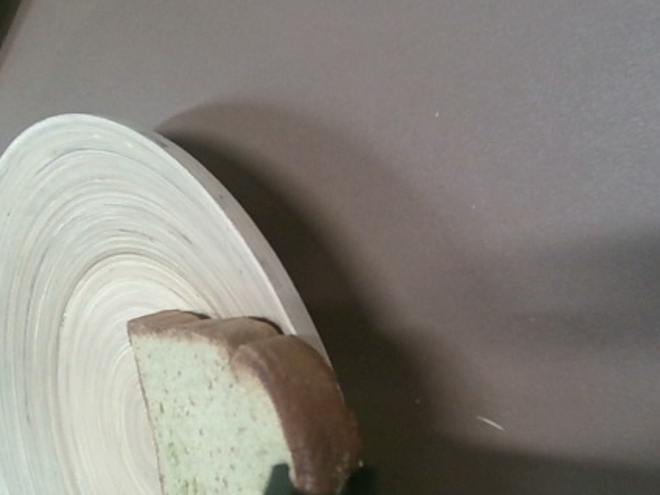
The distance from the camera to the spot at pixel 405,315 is 0.199 metres.
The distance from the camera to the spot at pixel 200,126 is 0.262 metres.
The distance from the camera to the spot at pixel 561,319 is 0.164 metres.
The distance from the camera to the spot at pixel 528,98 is 0.165 metres.
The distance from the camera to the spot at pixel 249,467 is 0.173 metres.
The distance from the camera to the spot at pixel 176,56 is 0.267 metres.
